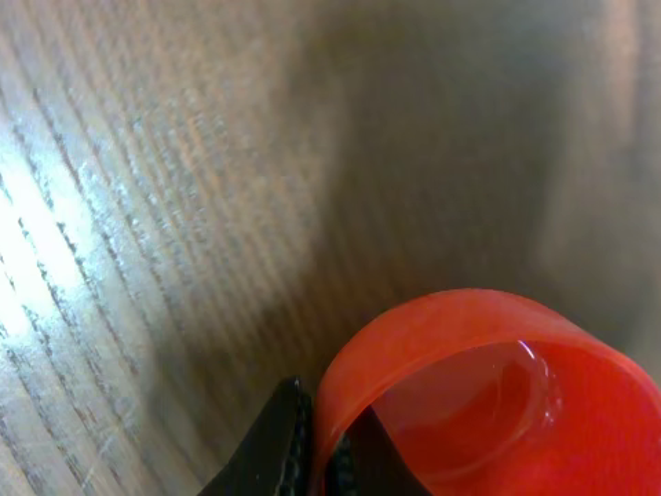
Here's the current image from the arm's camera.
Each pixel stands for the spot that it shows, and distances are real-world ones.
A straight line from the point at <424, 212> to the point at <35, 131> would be 8 centimeters long.
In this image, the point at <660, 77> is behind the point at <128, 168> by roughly 3 centimeters.
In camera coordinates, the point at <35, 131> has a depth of 8 centimeters.
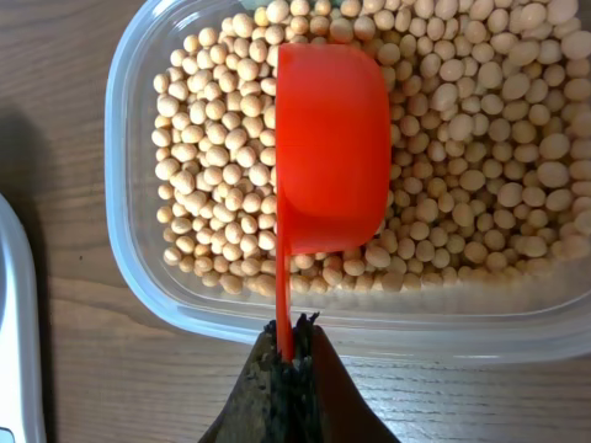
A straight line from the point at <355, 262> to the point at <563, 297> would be 6 centimeters long.
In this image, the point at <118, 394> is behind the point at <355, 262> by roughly 10 centimeters.
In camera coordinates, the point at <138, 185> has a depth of 14 centimeters.
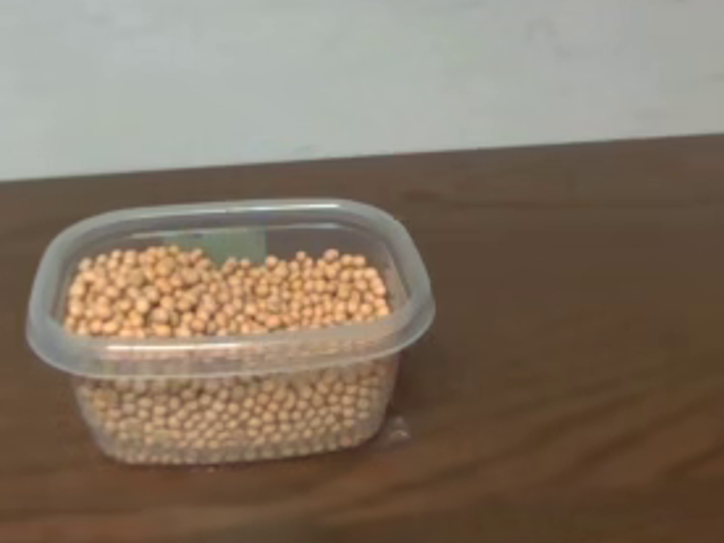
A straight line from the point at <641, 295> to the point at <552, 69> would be 23 centimeters long.
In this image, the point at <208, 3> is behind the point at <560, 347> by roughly 13 centimeters.
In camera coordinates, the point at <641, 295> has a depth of 49 centimeters.
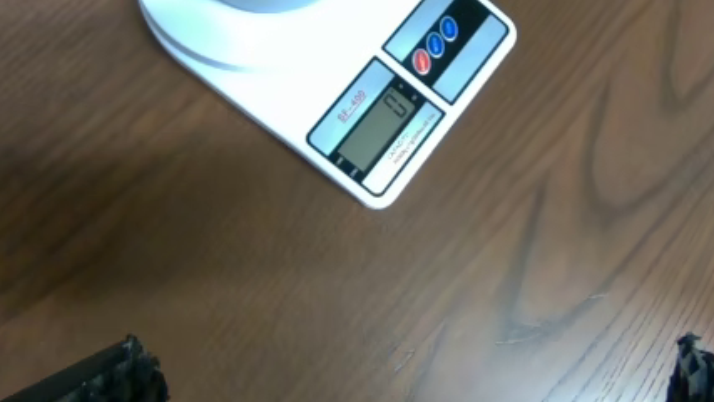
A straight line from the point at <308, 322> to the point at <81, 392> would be 24 centimeters long.
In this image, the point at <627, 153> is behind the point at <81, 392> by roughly 26 centimeters.
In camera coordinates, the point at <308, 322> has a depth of 32 centimeters.
